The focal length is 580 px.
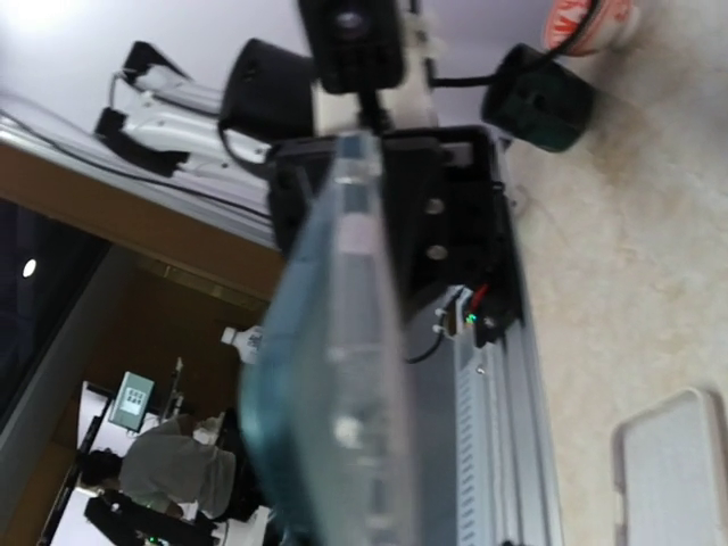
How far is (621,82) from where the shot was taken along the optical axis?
1.636 feet

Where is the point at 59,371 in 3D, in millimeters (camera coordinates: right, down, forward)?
(-3183, 1044, 5731)

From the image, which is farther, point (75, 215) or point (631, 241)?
point (75, 215)

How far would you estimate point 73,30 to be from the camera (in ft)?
2.23

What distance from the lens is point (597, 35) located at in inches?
19.06

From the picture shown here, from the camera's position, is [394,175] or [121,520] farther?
[121,520]

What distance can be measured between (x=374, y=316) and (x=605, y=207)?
42.3cm

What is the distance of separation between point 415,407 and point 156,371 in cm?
549.8

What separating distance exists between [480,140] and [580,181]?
317mm

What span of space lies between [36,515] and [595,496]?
614.5 cm

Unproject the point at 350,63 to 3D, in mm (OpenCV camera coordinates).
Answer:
(-3, -76, 203)

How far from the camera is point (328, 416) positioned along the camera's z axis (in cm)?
9.0

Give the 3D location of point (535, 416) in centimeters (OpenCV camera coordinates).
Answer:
(14.1, 11.4, 44.5)

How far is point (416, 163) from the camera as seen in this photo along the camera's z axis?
0.22m

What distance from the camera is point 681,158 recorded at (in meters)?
0.38

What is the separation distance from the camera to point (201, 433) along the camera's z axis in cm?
313.6

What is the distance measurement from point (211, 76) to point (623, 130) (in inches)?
19.83

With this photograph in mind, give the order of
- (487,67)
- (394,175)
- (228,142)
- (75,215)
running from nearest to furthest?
(394,175) < (228,142) < (487,67) < (75,215)

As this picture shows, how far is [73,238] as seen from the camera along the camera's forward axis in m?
5.61

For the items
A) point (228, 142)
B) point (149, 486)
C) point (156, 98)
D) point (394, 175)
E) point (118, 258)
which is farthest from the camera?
point (118, 258)

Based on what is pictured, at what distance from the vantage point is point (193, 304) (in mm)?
6158

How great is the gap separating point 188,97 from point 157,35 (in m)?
0.31

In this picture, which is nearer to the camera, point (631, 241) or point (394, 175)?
point (394, 175)
